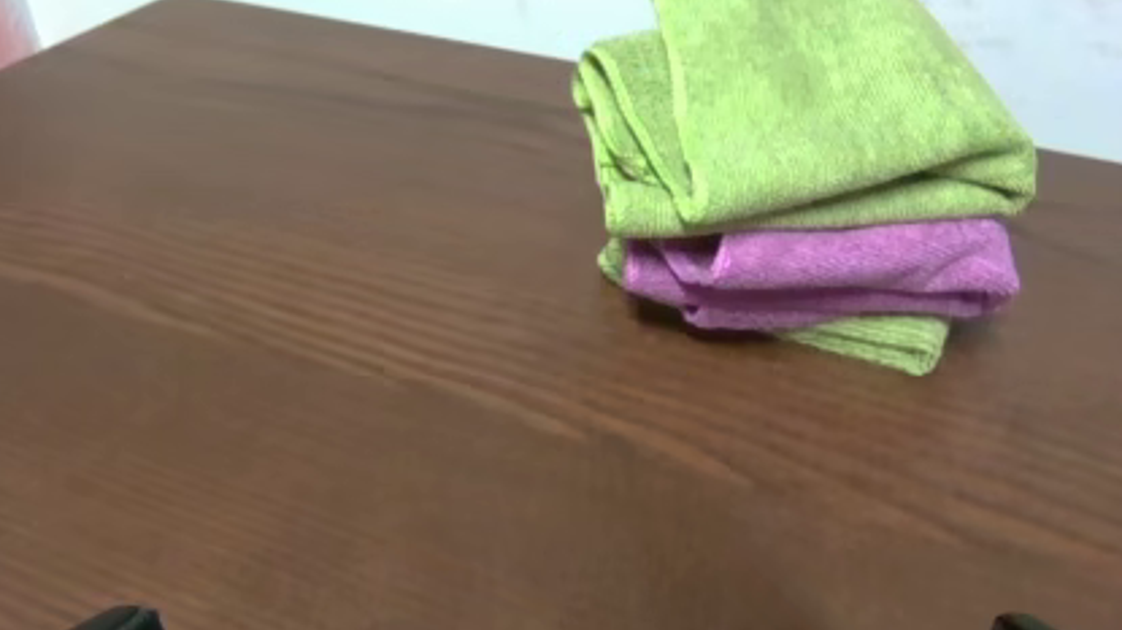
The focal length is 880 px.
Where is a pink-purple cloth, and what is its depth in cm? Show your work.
Location: (752, 279)
Opposite edges: (628, 287), (1012, 267)
Size in pixels = √((1012 − 628)² + (287 − 267)²) = 385 px
True size ≈ 14.6 cm
Distance from the camera = focal length × true size ÷ size in pixels = 880 × 14.6 ÷ 385 = 33.4 cm
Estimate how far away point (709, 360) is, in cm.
37.3
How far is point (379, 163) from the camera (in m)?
0.496
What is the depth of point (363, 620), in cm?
26.9
